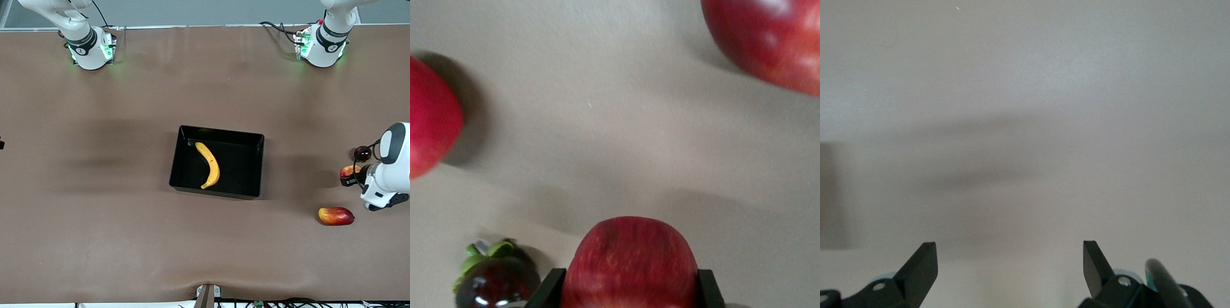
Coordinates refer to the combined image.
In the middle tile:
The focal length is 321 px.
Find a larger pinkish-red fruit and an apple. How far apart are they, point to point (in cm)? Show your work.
Larger pinkish-red fruit: pixel (413, 115), depth ≈ 17.4 cm
Apple: pixel (629, 269), depth ≈ 12.9 cm
Offset in the image plane ≈ 14.1 cm
Depth offset = 17.4 - 12.9 = 4.5 cm
Total distance = sqrt(offset in the image plane^2 + depth offset^2) = sqrt(14.1^2 + 4.5^2) = 14.8 cm
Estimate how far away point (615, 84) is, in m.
0.20
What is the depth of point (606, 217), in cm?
24.5
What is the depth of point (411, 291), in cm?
30.7
